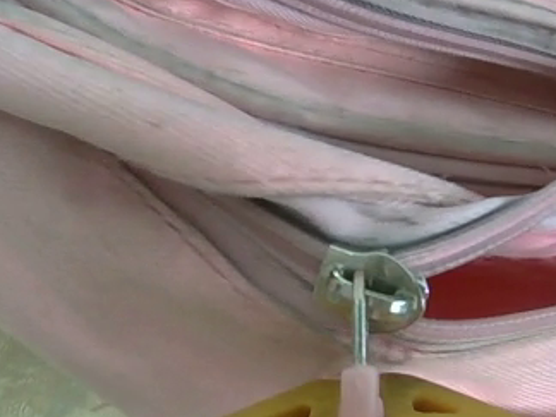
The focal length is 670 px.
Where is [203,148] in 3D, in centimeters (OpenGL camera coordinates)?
(-1.0, 0.8, -9.2)

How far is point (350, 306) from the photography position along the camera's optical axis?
3.44 inches

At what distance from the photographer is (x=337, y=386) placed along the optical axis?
0.288 feet

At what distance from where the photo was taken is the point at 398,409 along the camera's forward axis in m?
0.080

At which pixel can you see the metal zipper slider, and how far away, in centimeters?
(371, 284), 8.9 centimeters

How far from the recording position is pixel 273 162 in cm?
9.1

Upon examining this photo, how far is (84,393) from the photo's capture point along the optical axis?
20.8 cm

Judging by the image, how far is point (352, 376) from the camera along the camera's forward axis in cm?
7.3

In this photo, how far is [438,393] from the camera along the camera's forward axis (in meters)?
0.084

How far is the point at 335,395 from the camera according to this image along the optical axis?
85 millimetres

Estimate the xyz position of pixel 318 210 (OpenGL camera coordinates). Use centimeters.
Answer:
(0.6, 0.0, -9.3)
